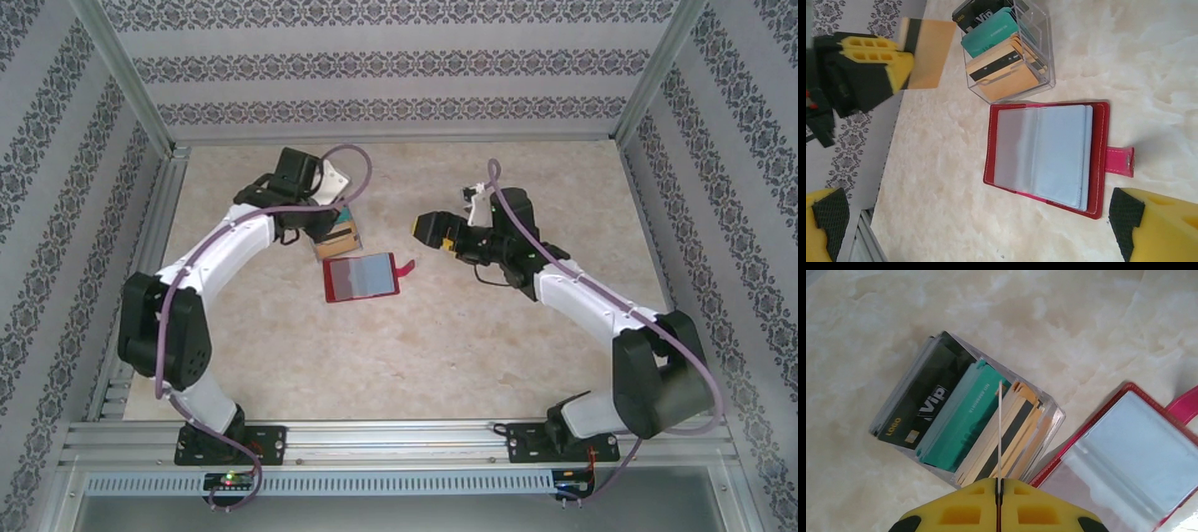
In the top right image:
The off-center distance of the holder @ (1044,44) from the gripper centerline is 7.7 centimetres to the right.
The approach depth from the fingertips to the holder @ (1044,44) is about 24.2 centimetres.
